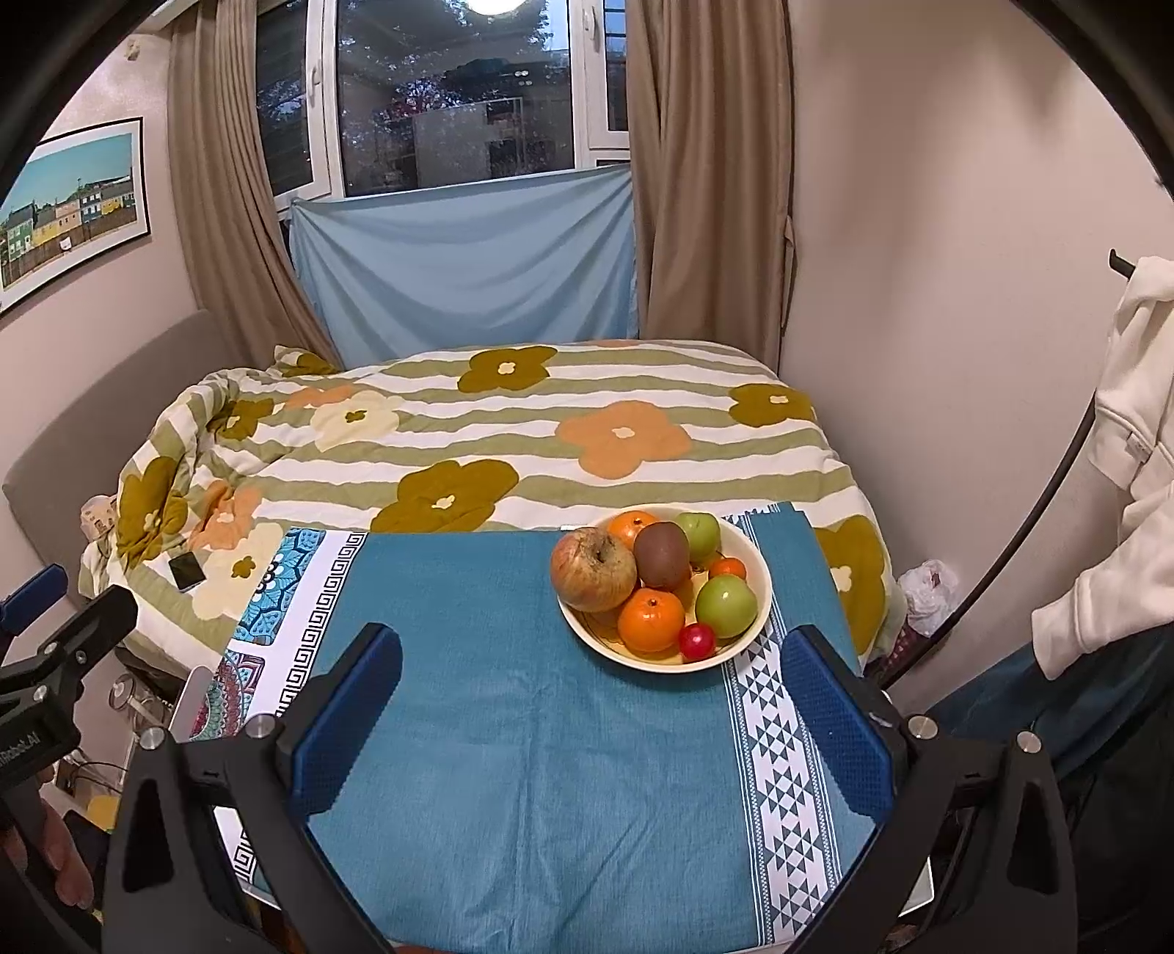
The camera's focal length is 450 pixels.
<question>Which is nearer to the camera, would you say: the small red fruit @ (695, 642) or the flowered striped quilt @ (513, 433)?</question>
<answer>the small red fruit</answer>
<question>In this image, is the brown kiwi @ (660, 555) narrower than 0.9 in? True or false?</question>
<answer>false</answer>
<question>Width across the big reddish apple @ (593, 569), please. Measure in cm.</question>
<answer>7.2 cm</answer>
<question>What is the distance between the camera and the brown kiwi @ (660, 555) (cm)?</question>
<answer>37.7 cm</answer>
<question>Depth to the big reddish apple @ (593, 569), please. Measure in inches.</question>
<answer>13.7 in</answer>
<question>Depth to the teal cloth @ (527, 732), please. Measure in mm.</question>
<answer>326 mm</answer>
